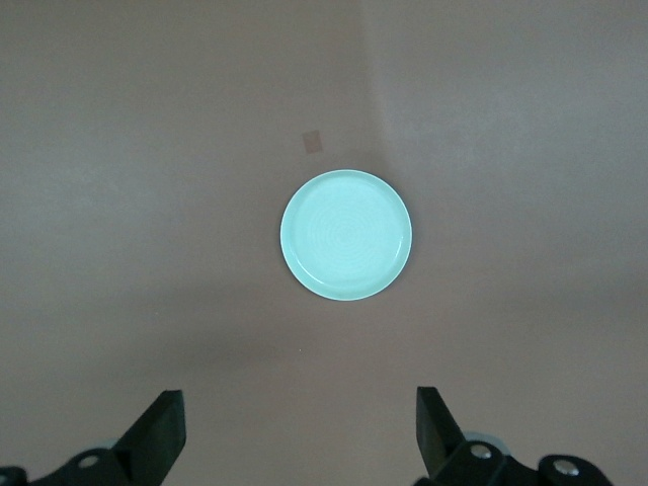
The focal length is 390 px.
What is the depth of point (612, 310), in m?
0.566
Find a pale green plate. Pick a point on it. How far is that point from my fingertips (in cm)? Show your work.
Where the fingertips would meet: at (302, 395), depth ≈ 16.4 cm
Pale green plate: at (345, 223), depth ≈ 56.3 cm
Ahead = object depth - fingertip depth = 56.3 - 16.4 = 39.9 cm
Right of the fingertips ≈ 3.7 cm
Down from the fingertips ≈ -9.7 cm
Straight-line distance = √(ahead² + right² + down²) = √(39.9² + 3.7² + (-9.7)²) = 41.2 cm
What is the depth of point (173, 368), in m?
0.599
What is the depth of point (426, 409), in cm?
13.1
